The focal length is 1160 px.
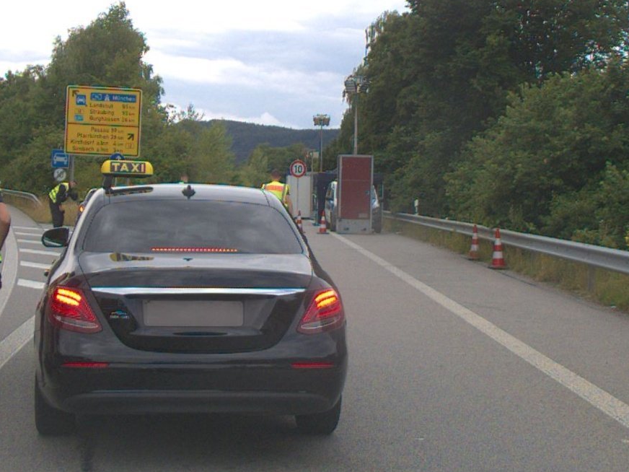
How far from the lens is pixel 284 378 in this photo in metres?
6.07

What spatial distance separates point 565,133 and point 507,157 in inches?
67.9

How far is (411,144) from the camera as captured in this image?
190 ft

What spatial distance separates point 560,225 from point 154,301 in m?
18.4

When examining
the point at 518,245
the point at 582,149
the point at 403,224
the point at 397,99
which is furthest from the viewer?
the point at 397,99

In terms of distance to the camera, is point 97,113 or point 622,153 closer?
point 622,153

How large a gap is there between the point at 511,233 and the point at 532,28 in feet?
51.5

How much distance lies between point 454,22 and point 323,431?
37.7m

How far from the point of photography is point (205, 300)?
20.3 ft

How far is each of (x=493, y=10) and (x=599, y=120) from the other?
1714cm

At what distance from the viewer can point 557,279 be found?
20.4m

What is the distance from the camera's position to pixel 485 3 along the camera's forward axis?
147ft

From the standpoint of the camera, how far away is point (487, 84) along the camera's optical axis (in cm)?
4063

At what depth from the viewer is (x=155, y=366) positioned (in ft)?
19.9

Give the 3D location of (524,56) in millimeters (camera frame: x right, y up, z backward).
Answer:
(7572, 6198, -42533)

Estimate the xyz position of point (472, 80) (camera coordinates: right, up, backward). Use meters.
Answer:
(5.45, 5.14, -40.53)

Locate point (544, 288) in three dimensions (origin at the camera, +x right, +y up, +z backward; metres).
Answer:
(3.65, -0.78, -18.83)

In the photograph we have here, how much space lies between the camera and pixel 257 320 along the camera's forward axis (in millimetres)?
6328

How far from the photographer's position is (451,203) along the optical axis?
1471 inches

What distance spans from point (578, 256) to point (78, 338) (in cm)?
1352

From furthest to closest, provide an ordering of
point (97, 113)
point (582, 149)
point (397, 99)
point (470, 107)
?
point (397, 99), point (97, 113), point (470, 107), point (582, 149)

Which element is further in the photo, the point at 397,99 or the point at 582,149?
the point at 397,99

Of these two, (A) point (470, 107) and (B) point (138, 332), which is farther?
(A) point (470, 107)
